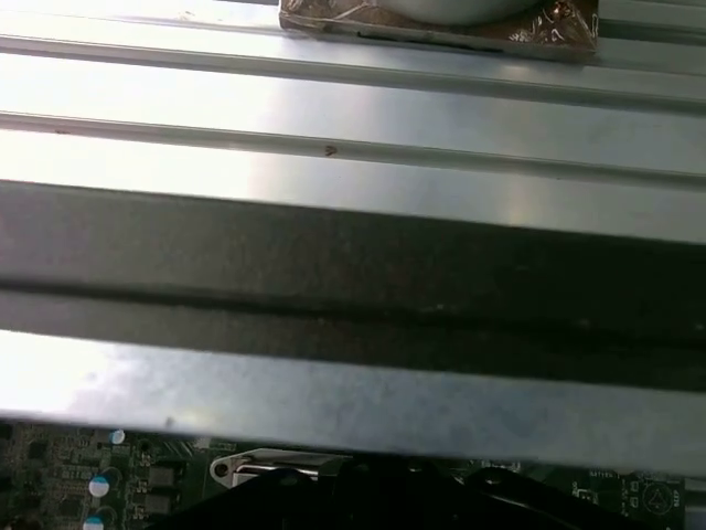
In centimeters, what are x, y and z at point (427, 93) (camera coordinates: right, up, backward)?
(3.9, 9.0, -22.2)

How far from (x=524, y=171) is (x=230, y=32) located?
166 millimetres

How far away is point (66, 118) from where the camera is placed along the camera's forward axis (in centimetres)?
21.3

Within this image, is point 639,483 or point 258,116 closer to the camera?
point 639,483

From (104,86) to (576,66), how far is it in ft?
0.789

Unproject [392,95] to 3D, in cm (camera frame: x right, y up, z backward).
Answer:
(2.1, 8.8, -22.1)

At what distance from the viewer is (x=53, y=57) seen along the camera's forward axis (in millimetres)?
218

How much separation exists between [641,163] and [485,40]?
10.0cm

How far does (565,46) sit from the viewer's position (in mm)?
215

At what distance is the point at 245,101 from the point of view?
219mm

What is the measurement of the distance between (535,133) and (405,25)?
8.4 cm

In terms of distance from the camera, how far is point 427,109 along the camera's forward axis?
22.1cm

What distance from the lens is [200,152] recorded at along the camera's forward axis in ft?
0.710

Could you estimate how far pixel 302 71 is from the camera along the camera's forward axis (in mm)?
225

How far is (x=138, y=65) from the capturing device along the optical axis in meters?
0.219

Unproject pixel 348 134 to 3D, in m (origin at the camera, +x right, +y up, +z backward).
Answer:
(-0.001, 0.068, -0.219)

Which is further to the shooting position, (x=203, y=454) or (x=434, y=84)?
(x=434, y=84)

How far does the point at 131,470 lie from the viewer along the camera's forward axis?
0.174 metres

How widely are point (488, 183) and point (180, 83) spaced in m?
0.162

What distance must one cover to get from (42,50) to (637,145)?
306mm
